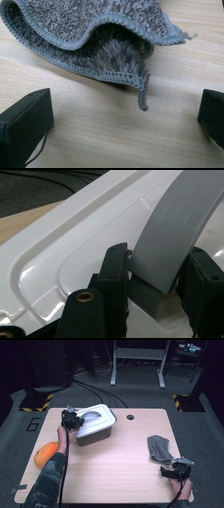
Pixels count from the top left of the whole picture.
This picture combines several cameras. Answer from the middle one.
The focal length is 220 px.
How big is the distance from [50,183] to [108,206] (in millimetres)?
1321

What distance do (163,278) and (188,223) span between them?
29 mm

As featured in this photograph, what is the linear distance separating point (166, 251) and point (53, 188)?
140.3 centimetres

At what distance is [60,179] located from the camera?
144.2 centimetres

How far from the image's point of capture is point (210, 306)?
0.246ft

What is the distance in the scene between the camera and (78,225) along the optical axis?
216 millimetres

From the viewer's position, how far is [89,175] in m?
1.438

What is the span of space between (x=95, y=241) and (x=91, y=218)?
0.032 metres

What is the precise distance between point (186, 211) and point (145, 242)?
2.8 centimetres

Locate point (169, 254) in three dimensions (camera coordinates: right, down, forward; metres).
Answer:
(0.027, 0.000, 0.103)

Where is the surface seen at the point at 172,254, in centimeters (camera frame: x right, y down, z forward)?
(2.8, 0.0, 10.1)

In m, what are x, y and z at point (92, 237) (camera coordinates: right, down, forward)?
(-0.017, -0.015, 0.203)

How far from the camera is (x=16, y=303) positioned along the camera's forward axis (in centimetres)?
15.9

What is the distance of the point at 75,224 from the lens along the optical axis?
8.49 inches

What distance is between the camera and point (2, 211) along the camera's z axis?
132.4 cm

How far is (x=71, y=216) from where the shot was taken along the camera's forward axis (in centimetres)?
21.2

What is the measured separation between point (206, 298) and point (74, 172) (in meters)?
1.524

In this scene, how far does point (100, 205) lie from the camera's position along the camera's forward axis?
0.225 meters
